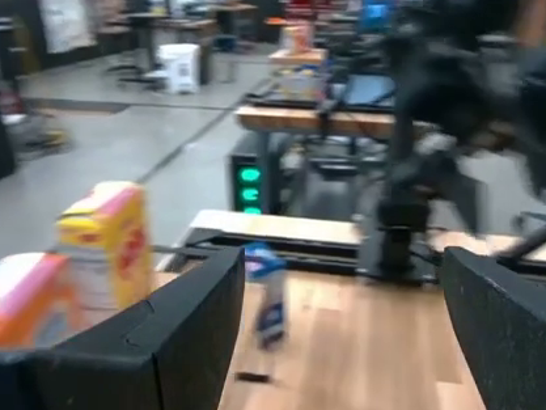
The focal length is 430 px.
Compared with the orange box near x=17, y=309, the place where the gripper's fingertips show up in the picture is higher.
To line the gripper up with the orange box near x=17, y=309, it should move 17.8cm to the left and 8.9cm down.
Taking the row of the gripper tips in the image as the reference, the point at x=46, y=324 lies below it.
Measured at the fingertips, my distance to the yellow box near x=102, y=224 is 28.6cm.
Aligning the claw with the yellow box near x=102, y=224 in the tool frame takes 17.6cm to the left and 8.2cm down.
